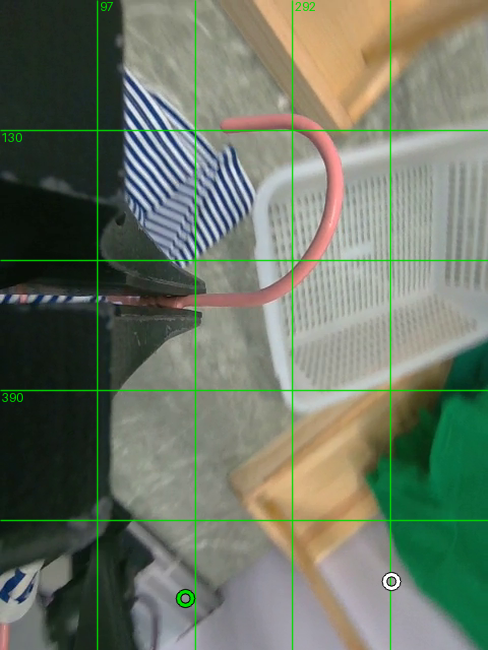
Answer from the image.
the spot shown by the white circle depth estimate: 60 cm
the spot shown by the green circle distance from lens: 64 cm
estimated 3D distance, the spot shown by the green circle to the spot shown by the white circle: 33 cm
